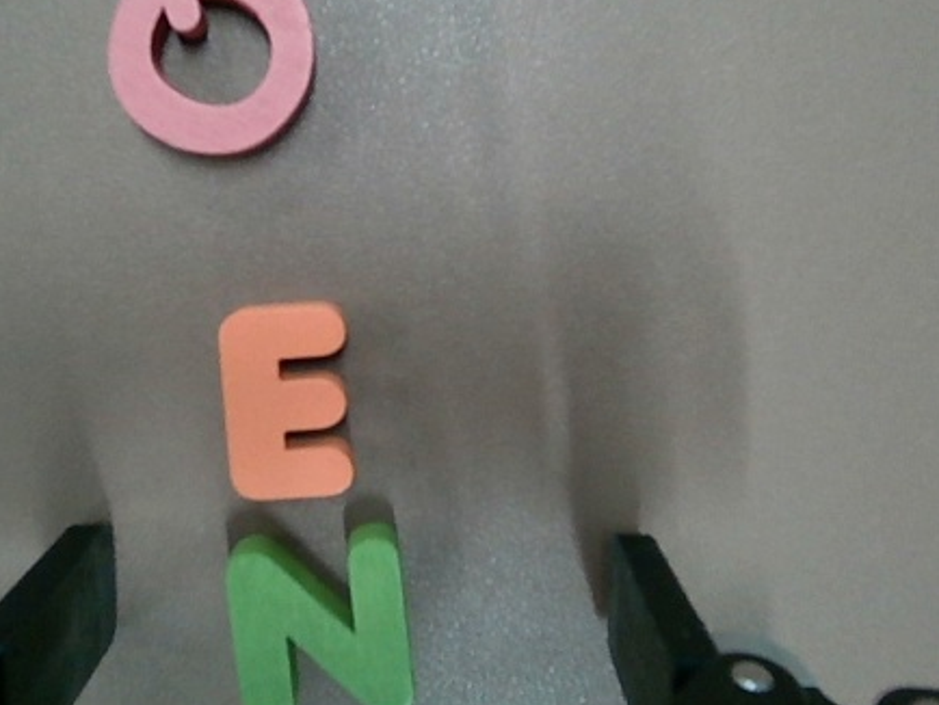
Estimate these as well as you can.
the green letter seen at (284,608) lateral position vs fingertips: left by 0.5 inches
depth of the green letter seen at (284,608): 5.5 inches
